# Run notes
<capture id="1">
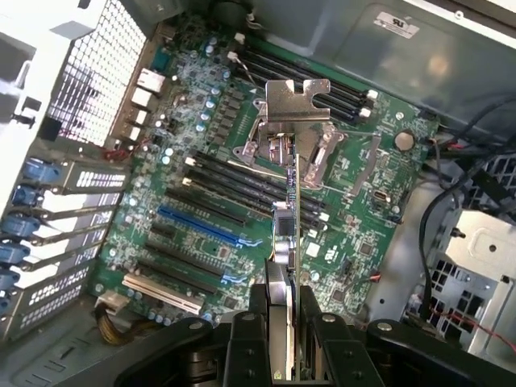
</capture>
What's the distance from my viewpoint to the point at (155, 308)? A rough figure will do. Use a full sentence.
The camera sees the point at (155, 308) at a depth of 34 cm.

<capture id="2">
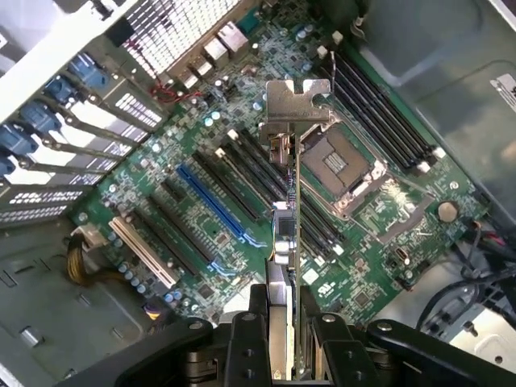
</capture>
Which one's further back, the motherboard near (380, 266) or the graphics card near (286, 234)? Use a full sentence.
As for the motherboard near (380, 266) and the graphics card near (286, 234), the farther away is the motherboard.

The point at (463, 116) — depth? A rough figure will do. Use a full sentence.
From where the picture was taken, the point at (463, 116) is about 26 cm away.

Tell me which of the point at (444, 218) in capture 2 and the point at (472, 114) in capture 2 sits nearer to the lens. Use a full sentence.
Checking the point at (444, 218) in capture 2 against the point at (472, 114) in capture 2, the one with less depth is the point at (472, 114) in capture 2.

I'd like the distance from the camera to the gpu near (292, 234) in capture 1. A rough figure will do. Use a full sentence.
The distance from the camera to the gpu near (292, 234) in capture 1 is 15 cm.

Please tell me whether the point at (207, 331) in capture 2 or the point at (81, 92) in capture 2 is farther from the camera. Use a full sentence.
Comparing the point at (207, 331) in capture 2 with the point at (81, 92) in capture 2, the object at greater depth is the point at (81, 92) in capture 2.

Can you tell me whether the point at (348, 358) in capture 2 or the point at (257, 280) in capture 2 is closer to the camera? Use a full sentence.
Comparing the point at (348, 358) in capture 2 and the point at (257, 280) in capture 2, the smaller distance from the camera belongs to the point at (348, 358) in capture 2.

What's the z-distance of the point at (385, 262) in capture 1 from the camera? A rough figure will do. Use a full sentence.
The picture puts the point at (385, 262) in capture 1 at a depth of 35 cm.

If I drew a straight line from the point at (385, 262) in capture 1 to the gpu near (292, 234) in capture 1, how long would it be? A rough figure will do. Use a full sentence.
Measured in 3D, the distance from the point at (385, 262) in capture 1 to the gpu near (292, 234) in capture 1 is 25 cm.

